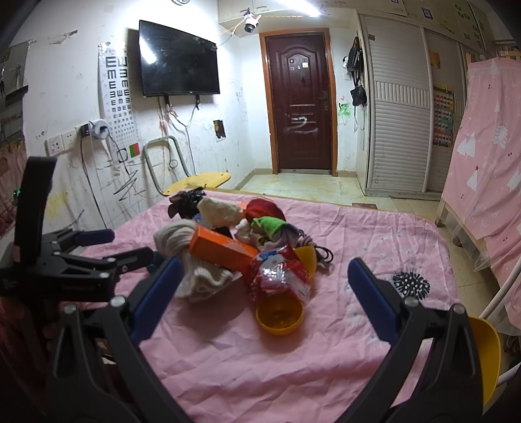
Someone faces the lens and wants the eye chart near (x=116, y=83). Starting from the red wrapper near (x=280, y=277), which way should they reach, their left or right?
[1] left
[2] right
2
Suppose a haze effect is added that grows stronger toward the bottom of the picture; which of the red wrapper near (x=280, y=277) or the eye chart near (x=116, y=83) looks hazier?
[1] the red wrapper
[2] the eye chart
1
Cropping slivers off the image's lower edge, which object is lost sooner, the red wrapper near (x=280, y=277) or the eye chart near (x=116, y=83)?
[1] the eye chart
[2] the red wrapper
2
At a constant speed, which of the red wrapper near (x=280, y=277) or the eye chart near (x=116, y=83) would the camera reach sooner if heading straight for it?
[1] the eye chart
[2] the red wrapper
2
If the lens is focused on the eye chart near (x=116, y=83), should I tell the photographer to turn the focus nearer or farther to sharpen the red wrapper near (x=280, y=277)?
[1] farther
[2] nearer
2
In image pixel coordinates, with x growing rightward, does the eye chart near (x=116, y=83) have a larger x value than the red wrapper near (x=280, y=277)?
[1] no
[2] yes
1
